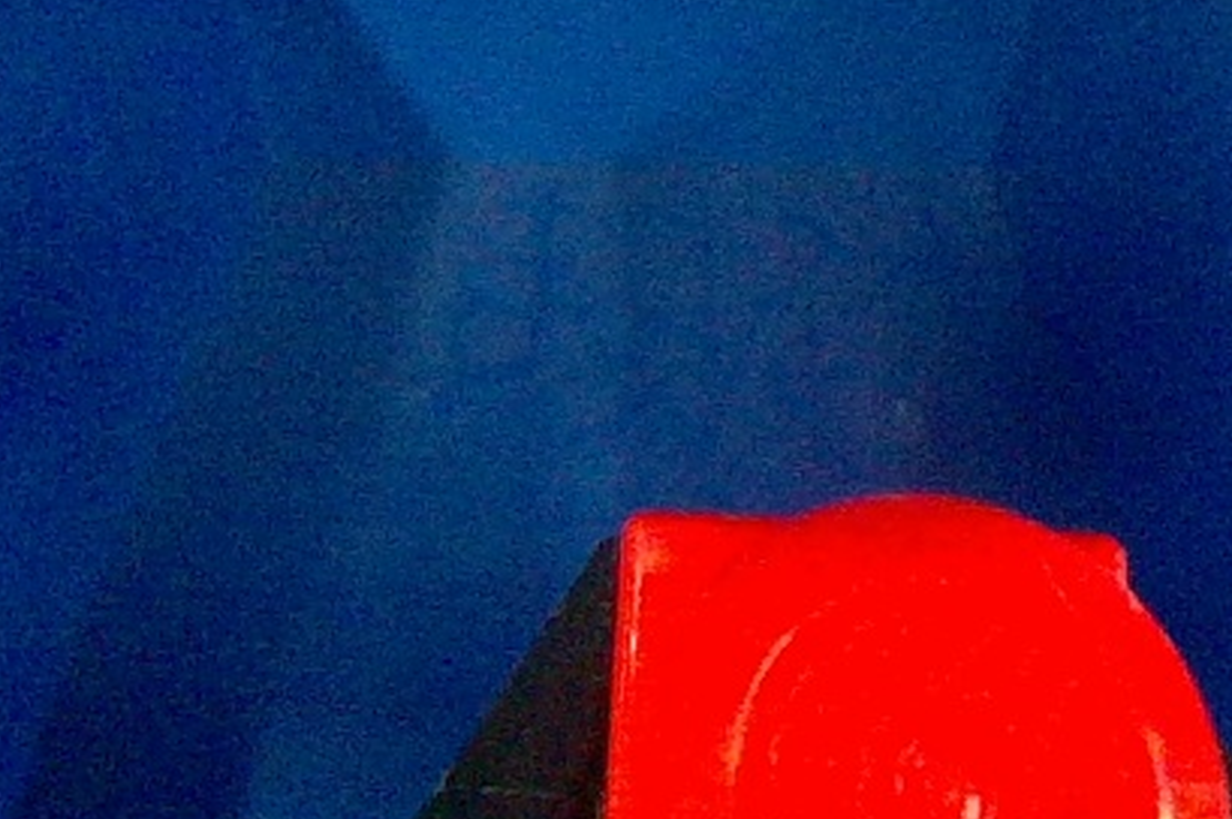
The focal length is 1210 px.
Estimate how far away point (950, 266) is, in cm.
49.2
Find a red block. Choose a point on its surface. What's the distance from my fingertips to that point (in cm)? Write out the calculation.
Where the fingertips would meet: at (814, 577), depth ≈ 10.1 cm
Red block: at (905, 766), depth ≈ 6.4 cm
Forward = object depth - fingertip depth = 6.4 - 10.1 = -3.7 cm
Right of the fingertips ≈ 0.1 cm
Down from the fingertips ≈ 0.2 cm
Total distance = √(forward² + right² + down²) = √((-3.7)² + 0.1² + 0.2²) = 3.7 cm
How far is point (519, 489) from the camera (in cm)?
39.5
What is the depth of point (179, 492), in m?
0.385
